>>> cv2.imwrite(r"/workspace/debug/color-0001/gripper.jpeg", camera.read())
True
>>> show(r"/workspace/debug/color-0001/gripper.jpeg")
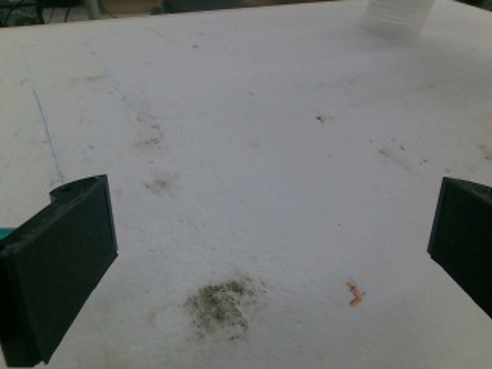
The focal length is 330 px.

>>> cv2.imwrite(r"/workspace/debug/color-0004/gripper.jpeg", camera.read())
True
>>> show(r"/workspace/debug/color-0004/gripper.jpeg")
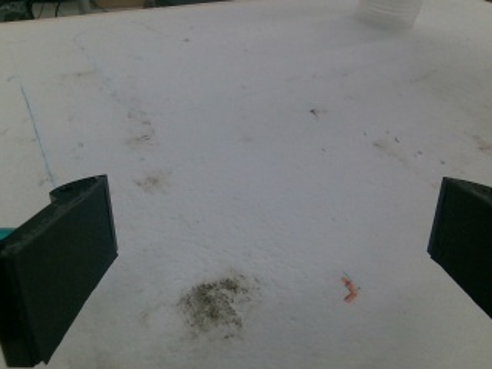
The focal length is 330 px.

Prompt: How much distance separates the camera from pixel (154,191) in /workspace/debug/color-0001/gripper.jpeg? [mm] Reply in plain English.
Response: Pixel (154,191) in /workspace/debug/color-0001/gripper.jpeg lies at roughly 173 mm from the camera.

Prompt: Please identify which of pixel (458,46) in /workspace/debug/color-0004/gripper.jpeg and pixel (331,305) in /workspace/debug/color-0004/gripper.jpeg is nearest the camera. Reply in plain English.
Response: From the camera's viewpoint, the closer of pixel (458,46) in /workspace/debug/color-0004/gripper.jpeg and pixel (331,305) in /workspace/debug/color-0004/gripper.jpeg is pixel (331,305) in /workspace/debug/color-0004/gripper.jpeg.

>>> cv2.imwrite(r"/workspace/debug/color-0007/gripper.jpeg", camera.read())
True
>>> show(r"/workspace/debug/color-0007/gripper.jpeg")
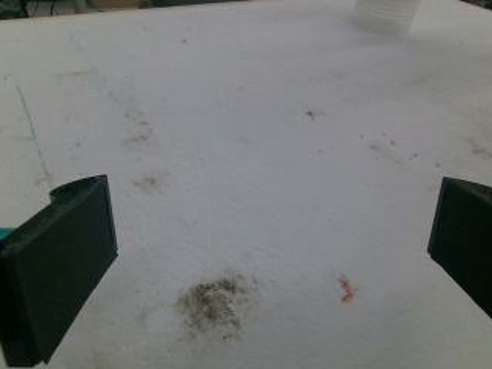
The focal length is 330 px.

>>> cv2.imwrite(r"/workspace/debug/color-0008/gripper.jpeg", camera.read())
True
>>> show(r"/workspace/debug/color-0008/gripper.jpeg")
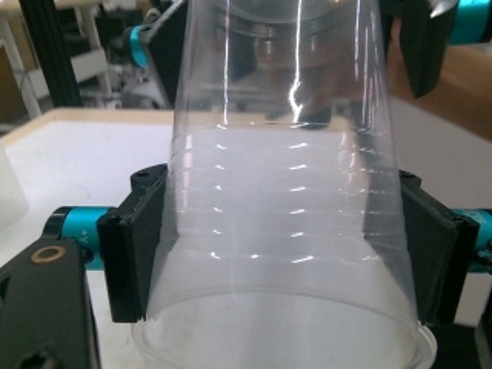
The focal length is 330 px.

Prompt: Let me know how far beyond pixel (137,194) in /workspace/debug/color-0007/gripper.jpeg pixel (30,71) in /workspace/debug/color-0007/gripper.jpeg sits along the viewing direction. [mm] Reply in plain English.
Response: The depth gap between pixel (137,194) in /workspace/debug/color-0007/gripper.jpeg and the farther pixel (30,71) in /workspace/debug/color-0007/gripper.jpeg is 79 mm.

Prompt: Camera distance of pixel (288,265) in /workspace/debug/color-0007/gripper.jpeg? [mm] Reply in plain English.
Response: Pixel (288,265) in /workspace/debug/color-0007/gripper.jpeg has a depth from the camera of 145 mm.

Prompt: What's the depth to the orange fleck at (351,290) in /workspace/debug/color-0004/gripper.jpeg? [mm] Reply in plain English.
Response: From the lens, the orange fleck at (351,290) in /workspace/debug/color-0004/gripper.jpeg is about 138 mm away.

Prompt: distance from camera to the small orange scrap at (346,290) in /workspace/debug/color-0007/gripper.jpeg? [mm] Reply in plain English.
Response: The distance from the camera to the small orange scrap at (346,290) in /workspace/debug/color-0007/gripper.jpeg is 139 mm.

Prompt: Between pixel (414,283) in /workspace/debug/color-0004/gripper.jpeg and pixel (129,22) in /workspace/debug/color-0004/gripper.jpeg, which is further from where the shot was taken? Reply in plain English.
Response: When pixel (129,22) in /workspace/debug/color-0004/gripper.jpeg and pixel (414,283) in /workspace/debug/color-0004/gripper.jpeg are compared by camera distance, the farther is pixel (129,22) in /workspace/debug/color-0004/gripper.jpeg.

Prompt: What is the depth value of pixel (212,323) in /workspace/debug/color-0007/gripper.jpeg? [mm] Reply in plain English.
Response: The range from the camera to pixel (212,323) in /workspace/debug/color-0007/gripper.jpeg is 122 mm.

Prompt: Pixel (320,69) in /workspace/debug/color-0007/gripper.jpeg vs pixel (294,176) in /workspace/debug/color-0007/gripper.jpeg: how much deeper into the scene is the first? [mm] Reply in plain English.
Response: Behind pixel (294,176) in /workspace/debug/color-0007/gripper.jpeg, at a greater camera distance, sits pixel (320,69) in /workspace/debug/color-0007/gripper.jpeg, by 113 mm.

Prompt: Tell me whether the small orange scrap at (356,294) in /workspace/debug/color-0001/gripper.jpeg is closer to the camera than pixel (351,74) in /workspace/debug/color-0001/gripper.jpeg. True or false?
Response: true

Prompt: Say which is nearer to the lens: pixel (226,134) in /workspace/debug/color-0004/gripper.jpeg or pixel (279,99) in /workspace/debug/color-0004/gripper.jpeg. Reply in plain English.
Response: Pixel (226,134) in /workspace/debug/color-0004/gripper.jpeg and pixel (279,99) in /workspace/debug/color-0004/gripper.jpeg differ in depth, and the closer of them is pixel (226,134) in /workspace/debug/color-0004/gripper.jpeg.

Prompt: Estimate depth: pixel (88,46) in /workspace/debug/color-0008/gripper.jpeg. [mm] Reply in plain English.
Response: The depth at pixel (88,46) in /workspace/debug/color-0008/gripper.jpeg is 2600 mm.

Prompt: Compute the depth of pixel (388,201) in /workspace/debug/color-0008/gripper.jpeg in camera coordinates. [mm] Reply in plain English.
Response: Pixel (388,201) in /workspace/debug/color-0008/gripper.jpeg appears at a camera distance of 78 mm.

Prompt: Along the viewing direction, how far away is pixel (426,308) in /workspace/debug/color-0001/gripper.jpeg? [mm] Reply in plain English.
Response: The distance from the camera to pixel (426,308) in /workspace/debug/color-0001/gripper.jpeg is 137 mm.

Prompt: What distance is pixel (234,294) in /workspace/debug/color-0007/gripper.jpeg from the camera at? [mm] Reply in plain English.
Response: The z-distance from the camera to pixel (234,294) in /workspace/debug/color-0007/gripper.jpeg is 132 mm.

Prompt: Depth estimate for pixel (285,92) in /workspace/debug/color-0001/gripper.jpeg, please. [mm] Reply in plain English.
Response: From the lens, pixel (285,92) in /workspace/debug/color-0001/gripper.jpeg is about 269 mm away.

